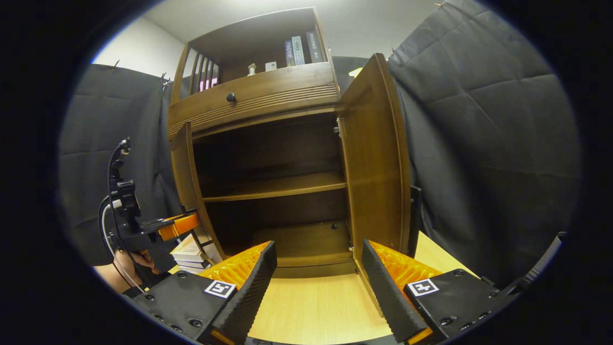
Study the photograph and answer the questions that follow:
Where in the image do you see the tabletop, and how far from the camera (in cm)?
(317, 303), 42.2 cm

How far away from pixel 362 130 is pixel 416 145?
3.454ft

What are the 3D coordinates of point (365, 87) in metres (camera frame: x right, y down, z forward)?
(0.080, -0.133, 0.208)

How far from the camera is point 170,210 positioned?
1.119 m

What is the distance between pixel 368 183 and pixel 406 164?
0.137 m

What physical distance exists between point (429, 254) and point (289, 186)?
0.609 m

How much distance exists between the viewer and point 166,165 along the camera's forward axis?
43.21 inches

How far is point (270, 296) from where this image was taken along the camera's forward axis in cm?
48.2

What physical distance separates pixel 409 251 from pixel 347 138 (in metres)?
0.306

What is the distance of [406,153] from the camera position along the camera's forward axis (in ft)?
0.515

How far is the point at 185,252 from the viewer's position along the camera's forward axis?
0.571 metres

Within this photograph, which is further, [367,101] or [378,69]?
[367,101]

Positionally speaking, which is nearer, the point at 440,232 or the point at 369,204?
the point at 369,204

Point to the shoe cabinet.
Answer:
[273,187]

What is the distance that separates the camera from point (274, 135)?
88.1 cm

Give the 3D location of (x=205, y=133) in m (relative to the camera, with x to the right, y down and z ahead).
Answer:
(-0.331, -0.141, 0.499)

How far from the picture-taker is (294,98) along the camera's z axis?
0.459 m

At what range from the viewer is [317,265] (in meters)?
0.562

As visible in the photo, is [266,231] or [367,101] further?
[266,231]
